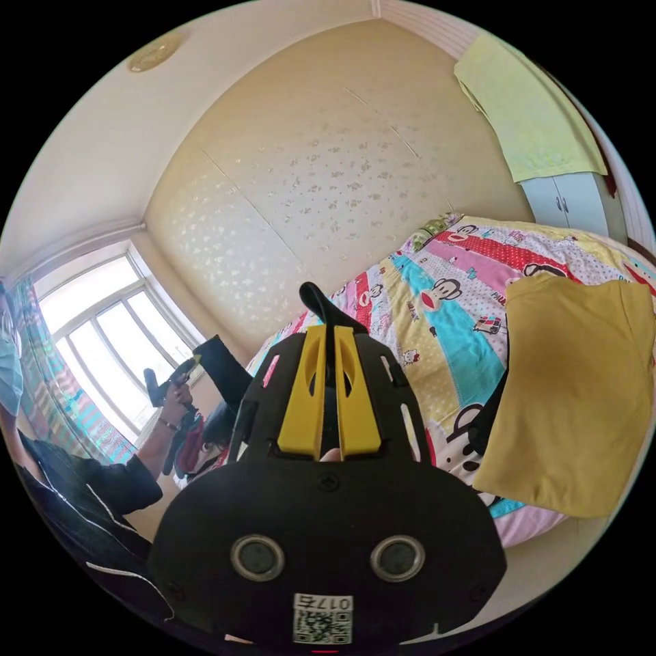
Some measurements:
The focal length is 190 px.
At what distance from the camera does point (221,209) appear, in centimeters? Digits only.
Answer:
164.4
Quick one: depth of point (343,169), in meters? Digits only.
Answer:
1.336
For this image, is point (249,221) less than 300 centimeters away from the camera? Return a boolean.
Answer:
True
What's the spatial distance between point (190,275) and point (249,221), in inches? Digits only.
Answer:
46.2
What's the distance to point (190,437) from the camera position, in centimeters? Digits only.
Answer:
79.5
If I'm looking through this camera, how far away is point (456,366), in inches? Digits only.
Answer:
16.8
